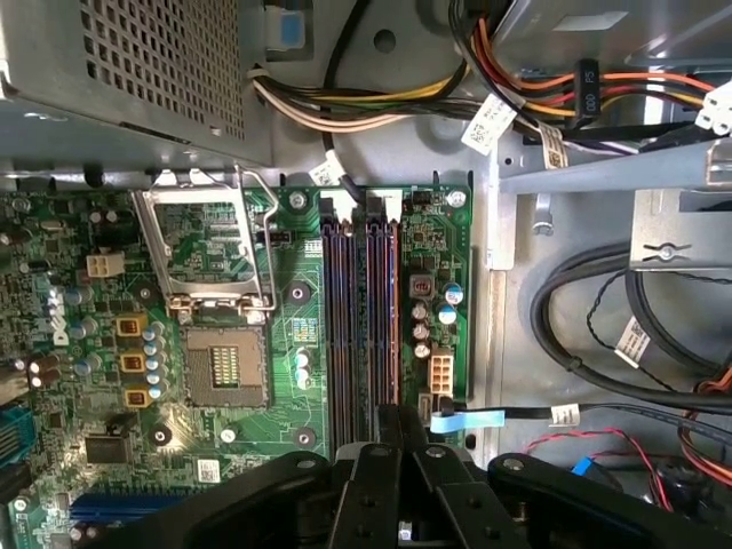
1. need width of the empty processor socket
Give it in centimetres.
3.9 centimetres
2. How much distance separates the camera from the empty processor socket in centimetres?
22.2 centimetres
